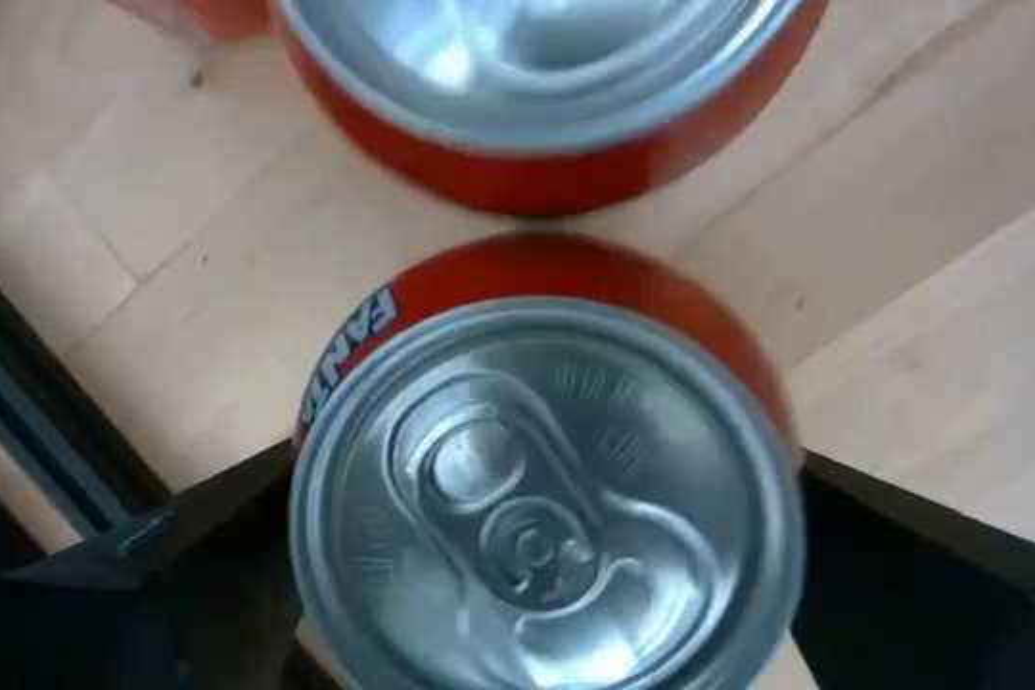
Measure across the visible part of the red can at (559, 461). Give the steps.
Physical size ≈ 5.9 cm
Edge pixels: (299, 461), (798, 461)
Size in pixels = 798 - 299 = 499 px
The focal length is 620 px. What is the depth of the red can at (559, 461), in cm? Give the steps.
Depth = focal length × physical size / size in pixels = 620 × 5.9 / 499 = 7.3 cm
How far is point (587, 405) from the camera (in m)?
0.07
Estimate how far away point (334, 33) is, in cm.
6.3
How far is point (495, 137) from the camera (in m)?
0.06
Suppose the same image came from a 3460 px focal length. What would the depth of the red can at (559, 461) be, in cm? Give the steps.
Depth = focal length × physical size / size in pixels = 3460 × 5.9 / 499 = 40.9 cm
